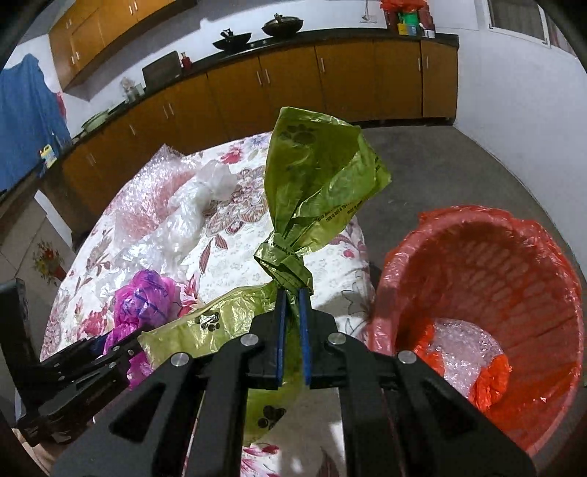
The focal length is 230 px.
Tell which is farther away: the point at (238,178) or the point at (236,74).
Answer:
point at (236,74)
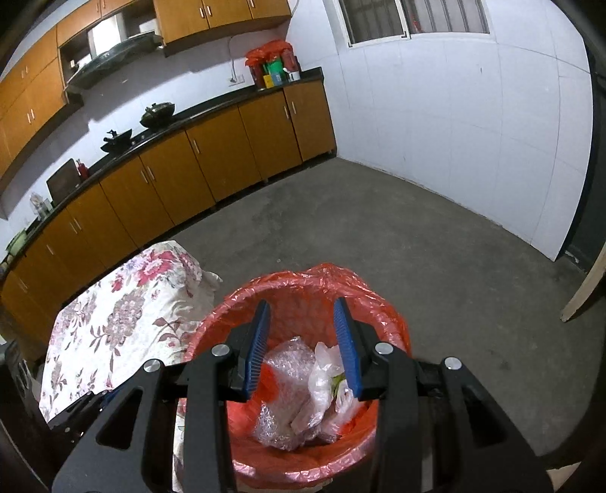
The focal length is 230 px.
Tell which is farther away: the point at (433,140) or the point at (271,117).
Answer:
point at (271,117)
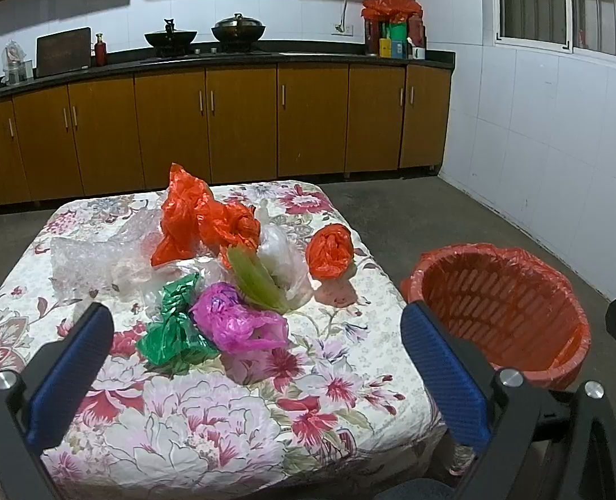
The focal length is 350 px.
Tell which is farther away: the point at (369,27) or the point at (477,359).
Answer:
point at (369,27)
